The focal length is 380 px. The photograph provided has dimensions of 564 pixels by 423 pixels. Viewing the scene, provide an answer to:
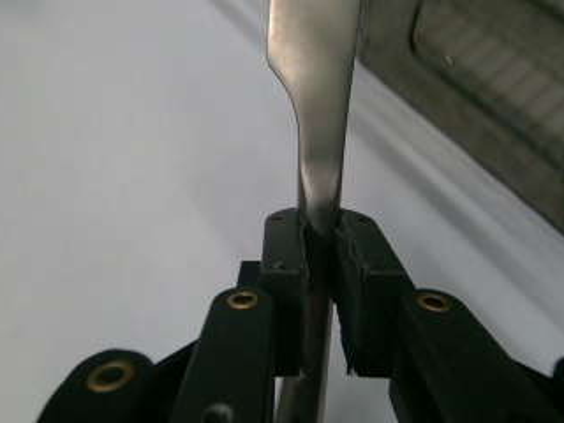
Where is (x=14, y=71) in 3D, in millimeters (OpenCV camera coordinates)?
(-163, -85, 230)

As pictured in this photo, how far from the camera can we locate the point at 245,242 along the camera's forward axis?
17.4 cm

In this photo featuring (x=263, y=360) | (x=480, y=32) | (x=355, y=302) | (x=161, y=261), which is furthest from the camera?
(x=480, y=32)

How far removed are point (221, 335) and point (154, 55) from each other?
0.205m

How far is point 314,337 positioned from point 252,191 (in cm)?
10.0

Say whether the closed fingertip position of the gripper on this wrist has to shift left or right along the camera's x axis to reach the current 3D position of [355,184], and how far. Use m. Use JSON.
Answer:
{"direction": "right", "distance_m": 0.026}

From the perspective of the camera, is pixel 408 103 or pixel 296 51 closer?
pixel 296 51

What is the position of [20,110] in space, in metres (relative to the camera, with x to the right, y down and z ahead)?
(-0.151, -0.059, 0.218)

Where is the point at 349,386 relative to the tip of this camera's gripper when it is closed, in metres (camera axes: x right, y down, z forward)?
(0.018, 0.061, 0.035)

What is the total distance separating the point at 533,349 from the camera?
14.5 centimetres

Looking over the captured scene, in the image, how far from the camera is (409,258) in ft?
0.535

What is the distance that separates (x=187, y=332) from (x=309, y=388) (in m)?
0.084

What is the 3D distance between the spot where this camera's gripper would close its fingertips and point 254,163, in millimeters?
84

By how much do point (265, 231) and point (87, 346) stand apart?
0.406 feet

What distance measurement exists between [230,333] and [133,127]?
0.567 feet

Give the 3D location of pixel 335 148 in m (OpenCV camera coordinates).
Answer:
(0.012, -0.014, 0.089)

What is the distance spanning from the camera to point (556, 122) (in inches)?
6.98

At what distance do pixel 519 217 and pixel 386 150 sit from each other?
0.063 m

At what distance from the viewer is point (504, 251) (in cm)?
16.0

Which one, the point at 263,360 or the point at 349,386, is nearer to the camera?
the point at 263,360

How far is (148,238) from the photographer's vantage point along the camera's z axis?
180mm

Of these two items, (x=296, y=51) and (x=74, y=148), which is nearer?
(x=296, y=51)

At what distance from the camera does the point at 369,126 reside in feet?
0.617

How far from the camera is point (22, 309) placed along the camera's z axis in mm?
175

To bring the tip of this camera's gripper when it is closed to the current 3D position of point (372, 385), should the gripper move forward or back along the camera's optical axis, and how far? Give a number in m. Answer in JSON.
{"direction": "forward", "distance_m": 0.035}

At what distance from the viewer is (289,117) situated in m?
0.195

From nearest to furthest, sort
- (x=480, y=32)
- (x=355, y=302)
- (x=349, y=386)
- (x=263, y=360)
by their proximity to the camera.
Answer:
(x=263, y=360) → (x=355, y=302) → (x=349, y=386) → (x=480, y=32)
